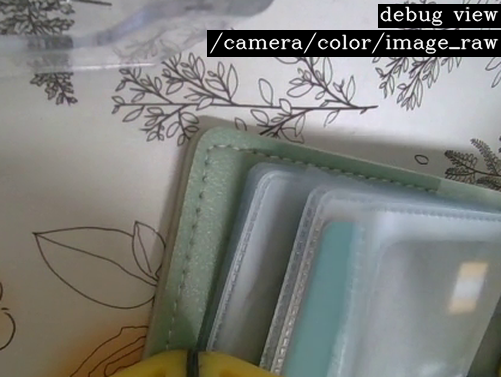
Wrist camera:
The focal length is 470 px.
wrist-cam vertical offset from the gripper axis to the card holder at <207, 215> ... Up: 3 cm
